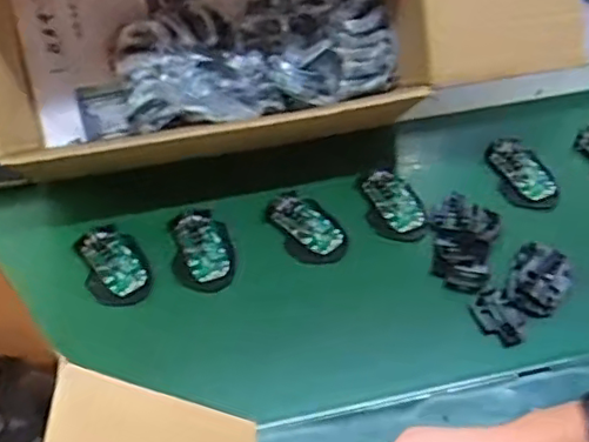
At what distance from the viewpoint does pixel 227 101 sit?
2.698 feet

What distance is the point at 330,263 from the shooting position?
0.827m

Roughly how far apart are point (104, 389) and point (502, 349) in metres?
0.434

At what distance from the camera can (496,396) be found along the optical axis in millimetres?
720

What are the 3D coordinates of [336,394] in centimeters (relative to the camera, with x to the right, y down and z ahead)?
(4.5, 18.6, 74.2)

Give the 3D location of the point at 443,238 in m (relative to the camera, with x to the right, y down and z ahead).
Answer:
(0.180, 0.021, 0.833)

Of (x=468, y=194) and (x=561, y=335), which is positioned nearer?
(x=561, y=335)

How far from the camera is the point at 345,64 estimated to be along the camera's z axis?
2.966 feet

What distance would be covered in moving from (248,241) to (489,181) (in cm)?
31.4

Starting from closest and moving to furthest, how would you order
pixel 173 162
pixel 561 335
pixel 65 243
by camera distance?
pixel 561 335 → pixel 65 243 → pixel 173 162

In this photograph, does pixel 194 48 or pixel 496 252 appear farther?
pixel 194 48

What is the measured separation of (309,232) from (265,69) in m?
0.223

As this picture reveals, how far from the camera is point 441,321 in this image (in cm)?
76.9

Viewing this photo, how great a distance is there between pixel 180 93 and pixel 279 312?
0.931 ft

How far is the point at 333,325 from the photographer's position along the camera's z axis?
789 mm

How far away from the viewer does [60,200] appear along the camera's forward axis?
2.971 feet

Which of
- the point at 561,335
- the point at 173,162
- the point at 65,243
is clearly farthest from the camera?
the point at 173,162

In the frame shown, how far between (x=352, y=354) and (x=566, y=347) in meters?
0.231

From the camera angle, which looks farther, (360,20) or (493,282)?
(360,20)

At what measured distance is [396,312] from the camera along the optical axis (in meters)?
0.784

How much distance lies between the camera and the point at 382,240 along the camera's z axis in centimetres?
83.9

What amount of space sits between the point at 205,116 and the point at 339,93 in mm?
185

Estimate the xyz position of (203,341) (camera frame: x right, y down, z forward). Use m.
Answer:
(-0.102, 0.135, 0.780)
